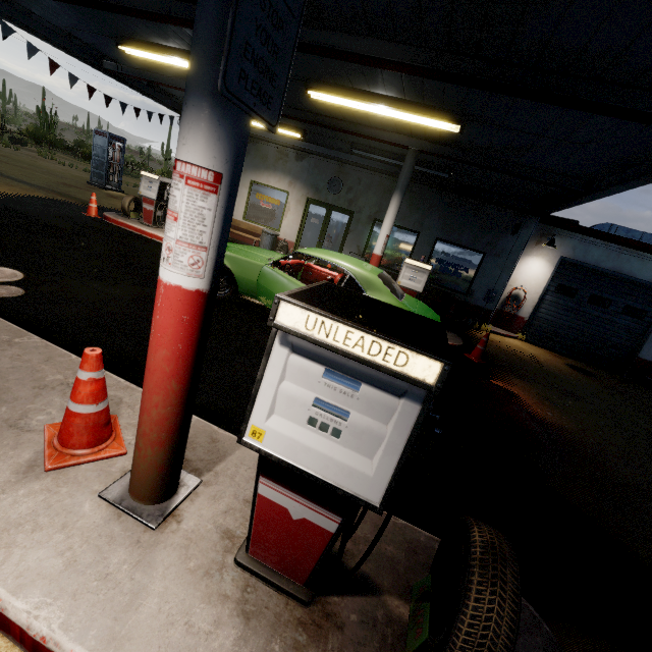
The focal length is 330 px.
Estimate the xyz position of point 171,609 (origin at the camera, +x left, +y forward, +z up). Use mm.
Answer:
(716, 1512, -1316)

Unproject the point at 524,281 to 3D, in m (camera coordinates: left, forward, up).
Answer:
(-7.10, 11.68, 1.59)

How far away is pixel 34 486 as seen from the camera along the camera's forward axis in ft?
6.04

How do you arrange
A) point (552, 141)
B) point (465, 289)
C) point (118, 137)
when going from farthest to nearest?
point (118, 137)
point (465, 289)
point (552, 141)

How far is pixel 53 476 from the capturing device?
193cm

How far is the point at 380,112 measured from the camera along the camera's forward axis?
604 centimetres

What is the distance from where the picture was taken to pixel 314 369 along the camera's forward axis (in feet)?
4.39

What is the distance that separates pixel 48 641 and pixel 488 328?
482 inches

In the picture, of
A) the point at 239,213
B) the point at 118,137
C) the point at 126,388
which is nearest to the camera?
the point at 126,388

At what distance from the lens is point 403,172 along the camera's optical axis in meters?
7.74

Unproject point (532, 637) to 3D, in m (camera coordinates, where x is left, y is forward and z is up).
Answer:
(-1.19, 1.89, -1.80)

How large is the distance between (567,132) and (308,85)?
4472 millimetres

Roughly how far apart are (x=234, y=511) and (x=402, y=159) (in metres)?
9.79

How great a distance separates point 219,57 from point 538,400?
725cm

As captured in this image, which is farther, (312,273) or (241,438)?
(312,273)

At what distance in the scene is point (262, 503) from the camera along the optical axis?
1625 millimetres

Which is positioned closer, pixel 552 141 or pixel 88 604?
pixel 88 604

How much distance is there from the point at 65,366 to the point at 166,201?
28.5 feet

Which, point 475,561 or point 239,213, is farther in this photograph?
point 239,213

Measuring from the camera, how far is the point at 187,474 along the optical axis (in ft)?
7.18

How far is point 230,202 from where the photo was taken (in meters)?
1.47

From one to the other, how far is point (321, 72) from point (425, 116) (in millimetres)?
1966

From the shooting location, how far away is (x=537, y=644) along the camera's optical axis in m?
1.86
